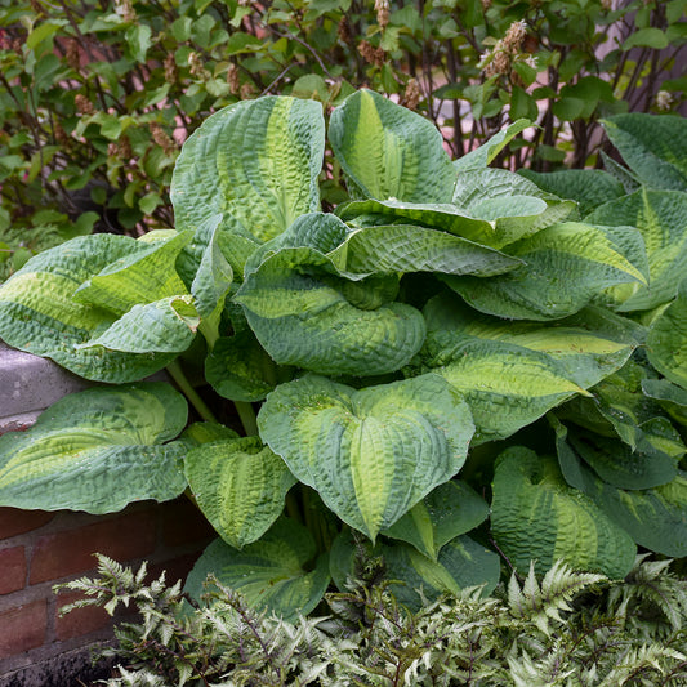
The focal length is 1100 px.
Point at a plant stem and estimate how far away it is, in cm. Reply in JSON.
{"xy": [190, 392], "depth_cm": 166.0}
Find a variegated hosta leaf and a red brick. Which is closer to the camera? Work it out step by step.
Variegated hosta leaf: at (369, 442), depth: about 138.9 cm
Red brick: at (90, 543), depth: about 159.1 cm
Compare the depths: 138.9 < 159.1
Closer to the camera: variegated hosta leaf
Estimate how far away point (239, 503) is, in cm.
146.0
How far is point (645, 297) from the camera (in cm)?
177.5
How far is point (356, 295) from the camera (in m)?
1.546
